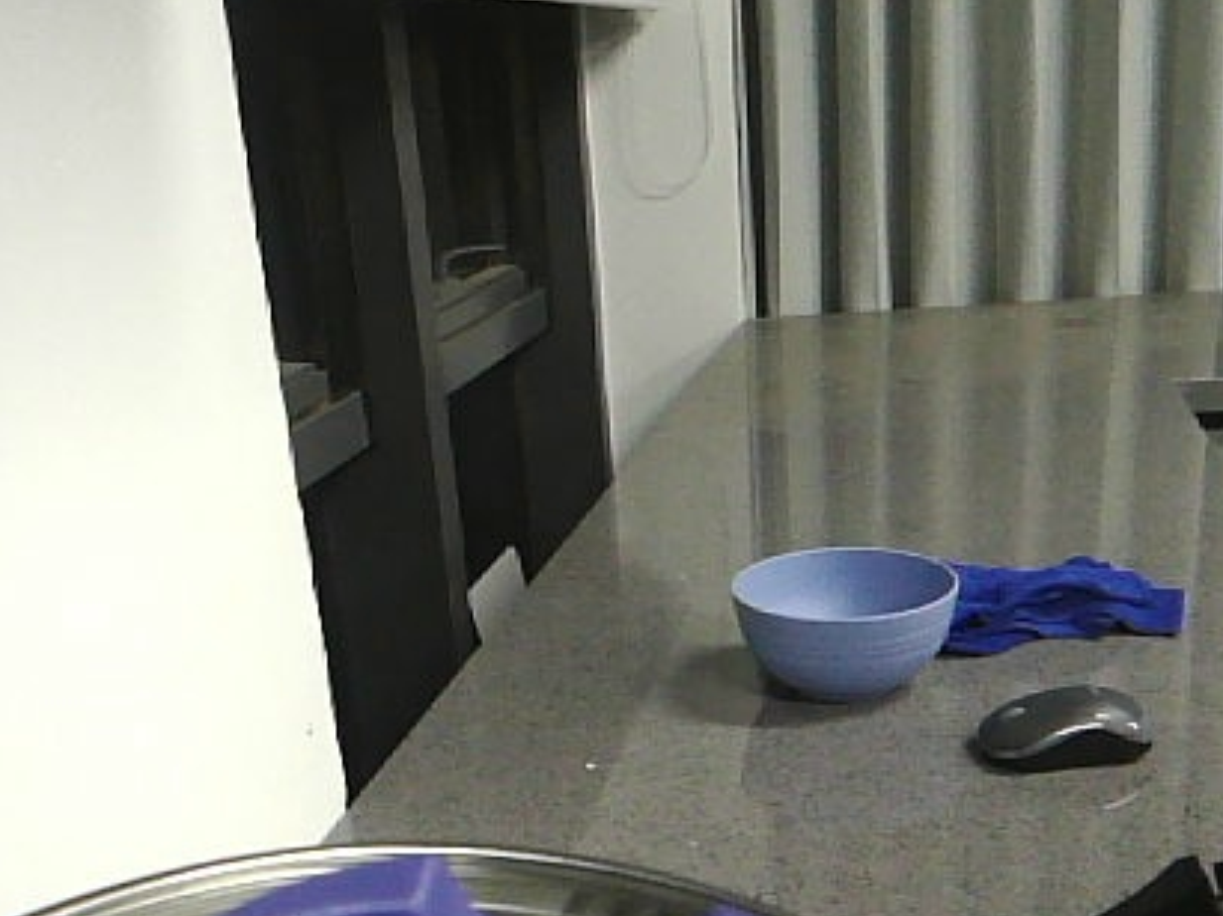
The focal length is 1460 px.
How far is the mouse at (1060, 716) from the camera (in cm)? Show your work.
Actual size ~ 4.4 cm
Edges: (1058, 689), (1066, 766)
Size in pixels = sqrt((1066 - 1058)**2 + (766 - 689)**2) = 77 px
Distance = focal length * actual size / size in pixels = 1460 * 4.4 / 77 = 83.4 cm
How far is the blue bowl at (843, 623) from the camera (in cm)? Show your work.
Actual size ~ 12.8 cm
Edges: (739, 624), (947, 624)
Size in pixels = 947 - 739 = 208 px
Distance = focal length * actual size / size in pixels = 1460 * 12.8 / 208 = 89.8 cm
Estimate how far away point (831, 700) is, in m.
0.944
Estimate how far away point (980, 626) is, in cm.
101.8
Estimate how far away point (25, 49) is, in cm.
56.2
